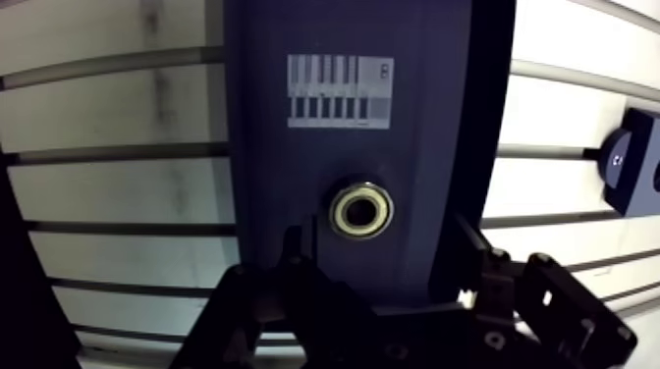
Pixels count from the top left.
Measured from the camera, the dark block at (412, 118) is 18.4 centimeters away.
